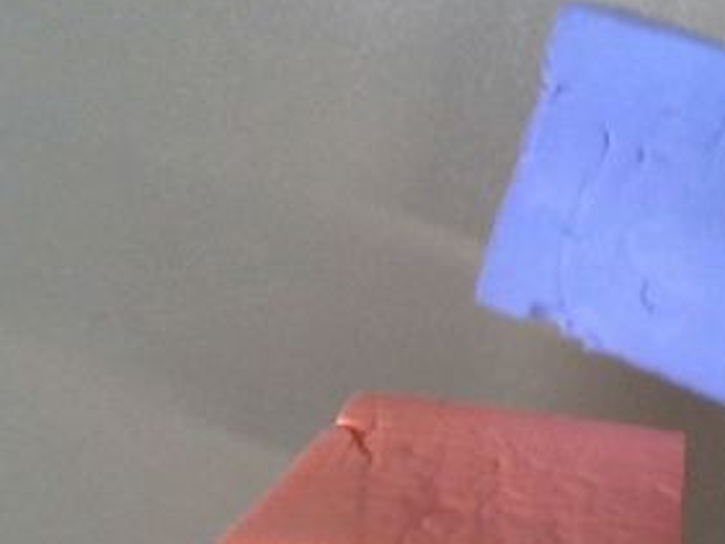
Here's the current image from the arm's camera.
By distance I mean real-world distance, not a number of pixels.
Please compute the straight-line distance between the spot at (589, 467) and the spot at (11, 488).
234 millimeters
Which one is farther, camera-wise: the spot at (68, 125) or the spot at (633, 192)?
the spot at (68, 125)
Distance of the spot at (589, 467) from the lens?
160 millimeters
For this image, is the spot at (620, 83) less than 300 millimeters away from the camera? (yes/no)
yes
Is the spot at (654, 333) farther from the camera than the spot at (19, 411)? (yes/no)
no
